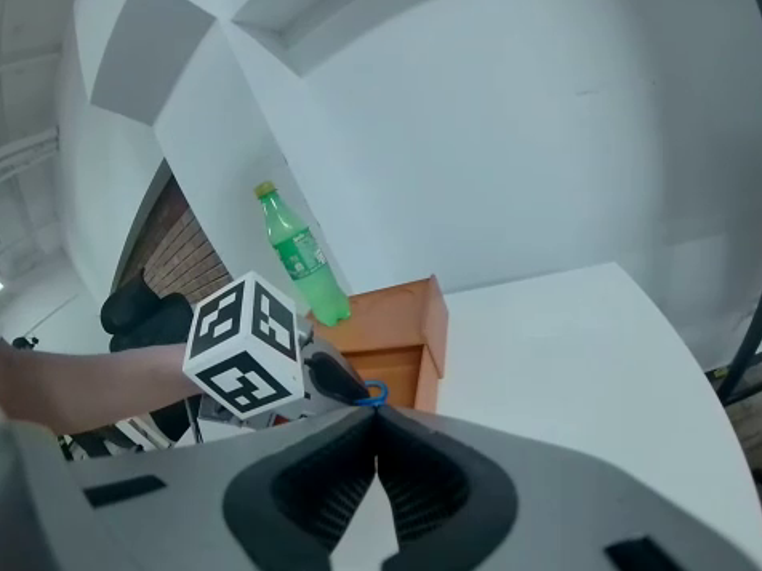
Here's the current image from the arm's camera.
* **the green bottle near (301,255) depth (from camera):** 33 cm
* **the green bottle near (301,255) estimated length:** 24 cm
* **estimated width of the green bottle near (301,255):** 6 cm
